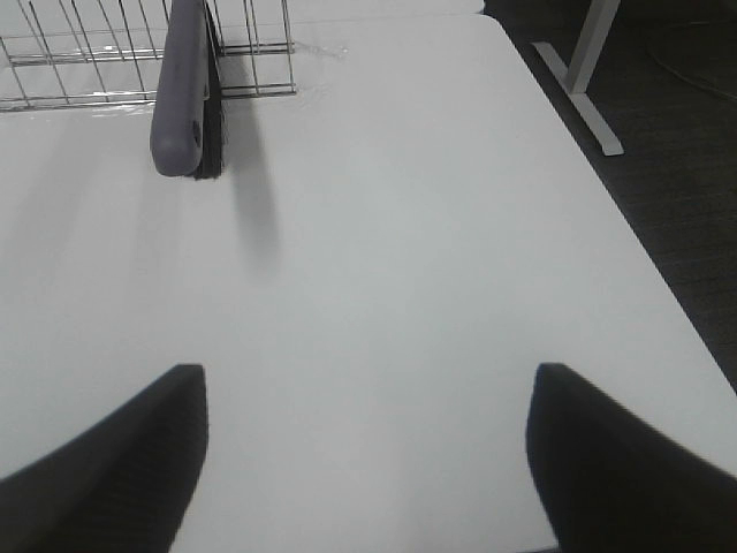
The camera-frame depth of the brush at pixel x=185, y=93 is 364 mm.
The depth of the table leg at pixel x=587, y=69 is 1720 mm.
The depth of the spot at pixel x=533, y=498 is 336 mm.
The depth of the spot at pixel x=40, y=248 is 438 mm.
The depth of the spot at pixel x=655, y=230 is 1471 mm.
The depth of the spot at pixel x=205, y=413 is 119 mm.
